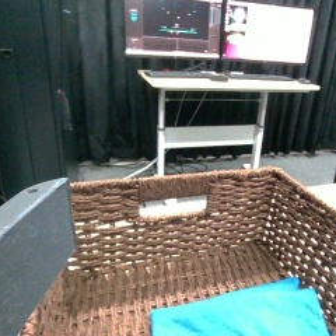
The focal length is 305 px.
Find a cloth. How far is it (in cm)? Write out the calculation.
Location: (241, 315)
Endpoints: (176, 306), (319, 306)
Size in pixels = 319 - 176 = 143 px
Actual size: about 13.2 cm
Distance from the camera = focal length * actual size / size in pixels = 305 * 13.2 / 143 = 28.2 cm
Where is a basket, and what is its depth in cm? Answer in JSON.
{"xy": [178, 228], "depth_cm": 36.5}
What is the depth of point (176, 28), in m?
1.841
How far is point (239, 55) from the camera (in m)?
2.031
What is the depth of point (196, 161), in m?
2.589
